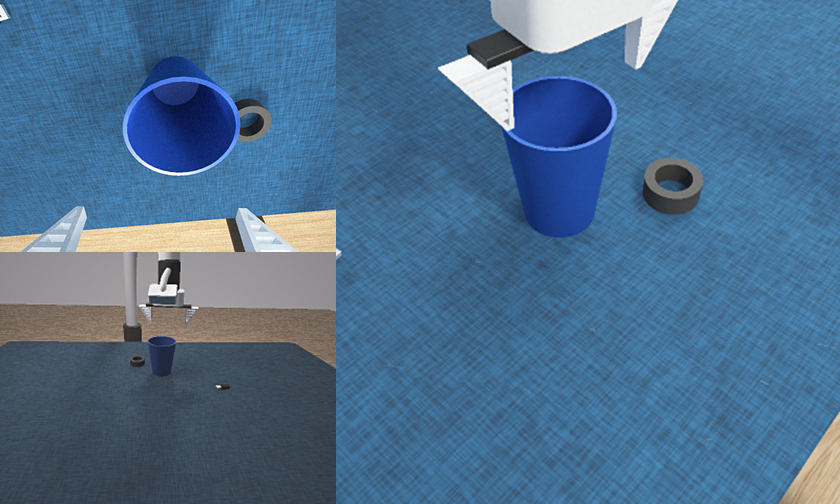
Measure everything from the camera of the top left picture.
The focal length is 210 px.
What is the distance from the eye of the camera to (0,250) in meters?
1.769

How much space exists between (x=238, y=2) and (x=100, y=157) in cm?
24.5

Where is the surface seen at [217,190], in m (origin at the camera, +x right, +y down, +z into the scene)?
(0.077, 0.101, 0.332)

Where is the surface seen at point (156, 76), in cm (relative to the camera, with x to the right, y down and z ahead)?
(-0.8, -3.6, 15.2)

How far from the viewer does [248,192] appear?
0.335m

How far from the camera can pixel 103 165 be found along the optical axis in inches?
11.90

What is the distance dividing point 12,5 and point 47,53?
49 millimetres

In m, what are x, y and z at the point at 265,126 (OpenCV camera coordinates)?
(0.112, 0.000, 0.248)

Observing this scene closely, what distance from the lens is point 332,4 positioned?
20.2cm

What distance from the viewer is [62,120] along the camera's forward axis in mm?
263

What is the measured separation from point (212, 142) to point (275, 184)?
0.679ft

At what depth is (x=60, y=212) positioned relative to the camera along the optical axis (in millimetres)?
357

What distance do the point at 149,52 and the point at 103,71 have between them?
0.055 m

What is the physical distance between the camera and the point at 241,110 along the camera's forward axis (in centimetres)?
23.7

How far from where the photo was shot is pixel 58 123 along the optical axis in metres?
0.265

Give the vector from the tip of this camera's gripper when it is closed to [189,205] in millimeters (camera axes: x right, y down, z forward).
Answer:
(38, 76, 217)

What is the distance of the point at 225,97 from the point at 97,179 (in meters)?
0.251

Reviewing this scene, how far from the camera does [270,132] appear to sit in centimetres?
27.6
